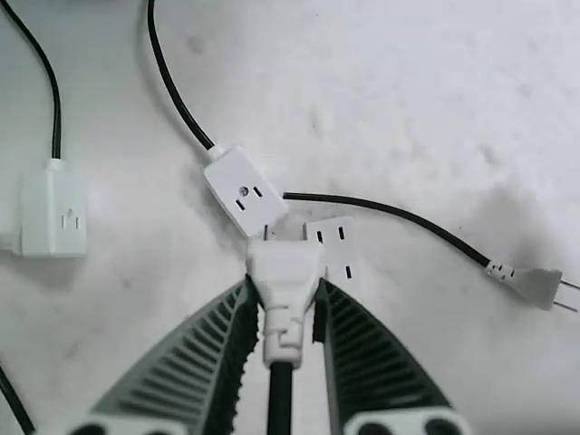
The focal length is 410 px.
How far does the camera sit from the white two-prong plug near x=285, y=276, in mm?
roughly 123 millimetres
distance from camera to pixel x=208, y=326, in mm?
roughly 104 millimetres
what is distance of pixel x=300, y=98 to the camera
Answer in mm.
roughly 239 millimetres
Which of pixel x=442, y=207 and pixel x=337, y=327 is at the front, depth-wise?
pixel x=337, y=327
Which is at less depth: pixel x=558, y=98 or pixel x=282, y=369?
pixel x=282, y=369
Could you estimate how far pixel x=294, y=416 is from the camera, in mm?
roughly 237 millimetres
Checking: how far is the white two-prong plug near x=285, y=276 from pixel x=442, y=207, in mm?
roughly 146 millimetres
